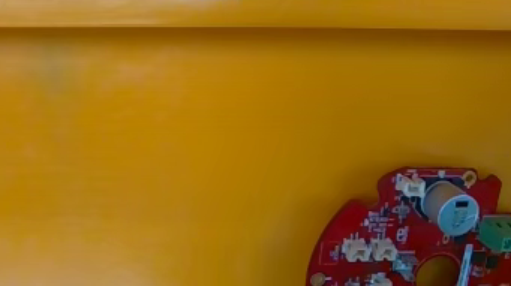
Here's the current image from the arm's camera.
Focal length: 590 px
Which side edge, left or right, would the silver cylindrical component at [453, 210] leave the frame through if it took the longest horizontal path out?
left
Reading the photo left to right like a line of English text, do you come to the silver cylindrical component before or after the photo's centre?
after
